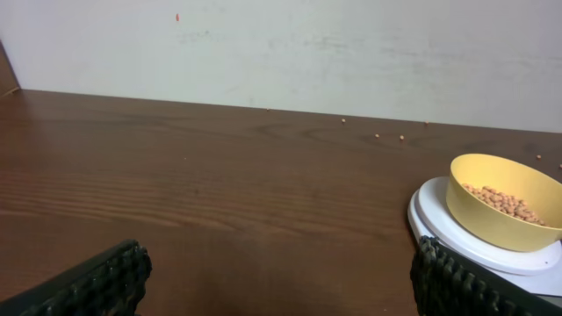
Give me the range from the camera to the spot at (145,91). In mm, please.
601 millimeters.
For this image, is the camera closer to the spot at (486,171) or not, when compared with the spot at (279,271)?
No.
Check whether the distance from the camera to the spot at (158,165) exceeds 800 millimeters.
No.
